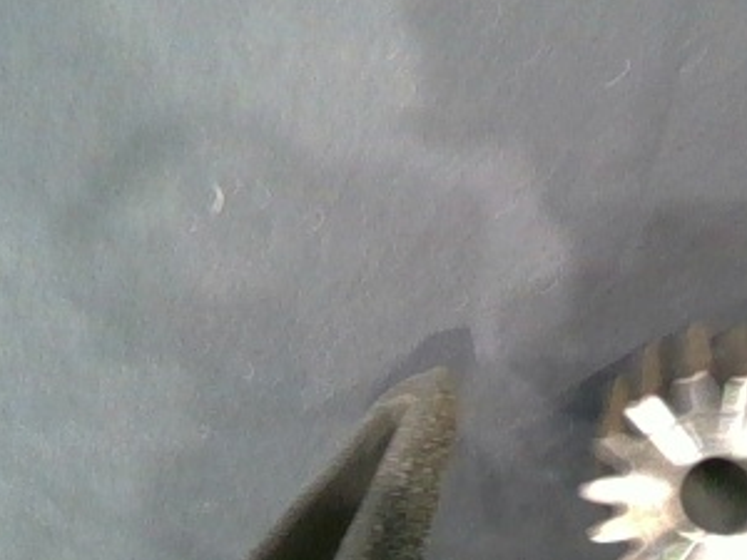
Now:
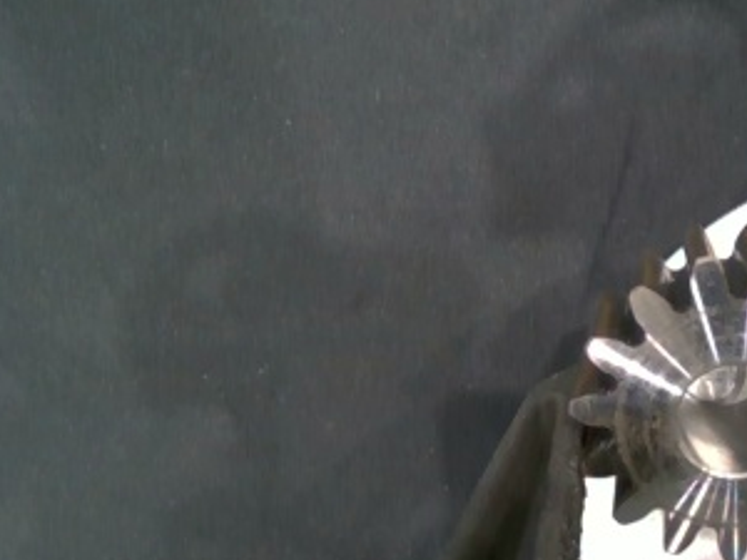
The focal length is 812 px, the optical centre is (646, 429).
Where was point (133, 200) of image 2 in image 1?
out of view
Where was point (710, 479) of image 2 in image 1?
moved
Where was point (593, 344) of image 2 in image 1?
moved
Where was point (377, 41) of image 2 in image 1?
out of view
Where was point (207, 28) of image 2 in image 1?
out of view
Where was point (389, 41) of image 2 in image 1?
out of view
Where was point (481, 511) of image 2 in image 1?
on the gripper
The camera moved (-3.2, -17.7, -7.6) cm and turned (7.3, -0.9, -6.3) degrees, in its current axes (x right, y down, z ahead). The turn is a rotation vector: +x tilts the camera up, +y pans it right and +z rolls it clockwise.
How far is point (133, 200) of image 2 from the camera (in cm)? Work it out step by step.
In image 1: out of view, so can't triangulate
Estimated depth ≈ 15.8 cm
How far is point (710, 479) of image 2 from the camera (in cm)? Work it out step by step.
In image 1: it moved, so can't triangulate
Estimated depth ≈ 10.6 cm
